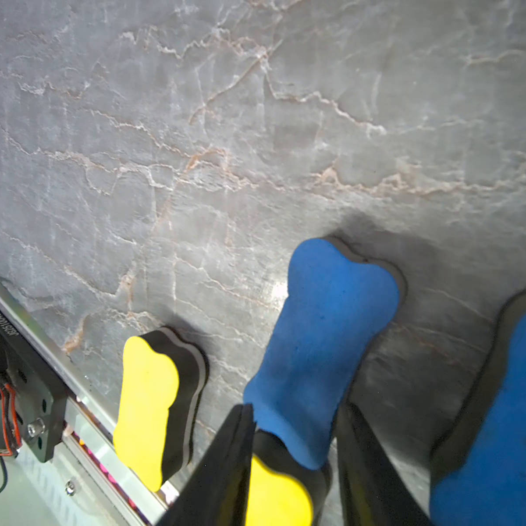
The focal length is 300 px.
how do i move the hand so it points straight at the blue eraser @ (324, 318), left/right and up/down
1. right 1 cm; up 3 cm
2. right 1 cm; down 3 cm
1.
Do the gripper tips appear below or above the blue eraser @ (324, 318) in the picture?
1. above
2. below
2.
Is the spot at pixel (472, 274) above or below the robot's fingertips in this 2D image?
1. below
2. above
2.
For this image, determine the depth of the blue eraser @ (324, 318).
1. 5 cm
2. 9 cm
2.
